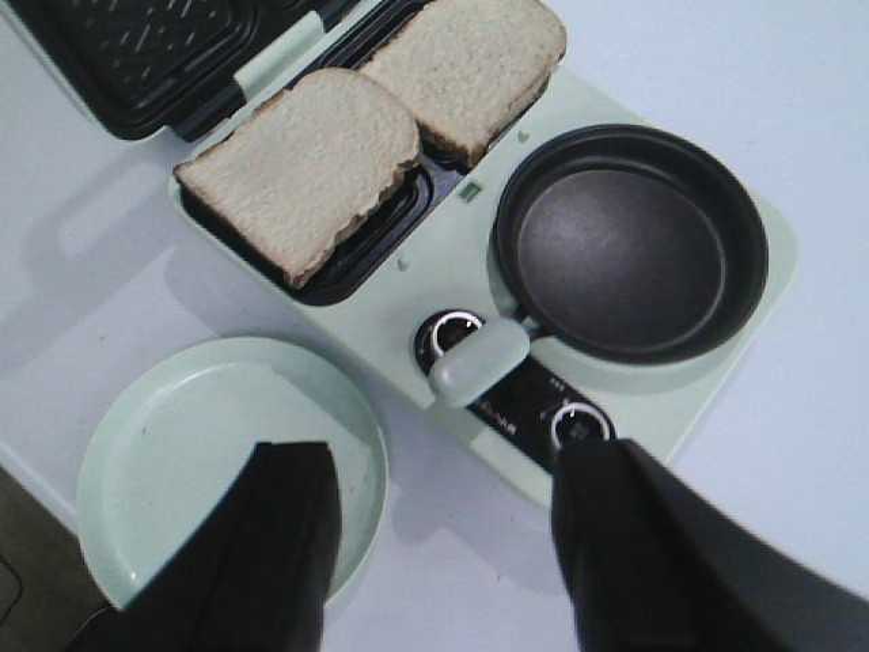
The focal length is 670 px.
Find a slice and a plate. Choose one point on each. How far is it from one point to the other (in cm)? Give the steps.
Slice: pixel (300, 175), depth ≈ 41.7 cm
Plate: pixel (177, 438), depth ≈ 42.7 cm
Difference across the image ≈ 18.3 cm
Depth difference = 42.7 − 41.7 = 1.0 cm
Distance = √(difference across the image² + depth difference²) = √(18.3² + 1.0²) = 18.3 cm
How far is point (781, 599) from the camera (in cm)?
7.1
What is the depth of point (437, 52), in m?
0.458
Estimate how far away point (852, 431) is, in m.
0.449
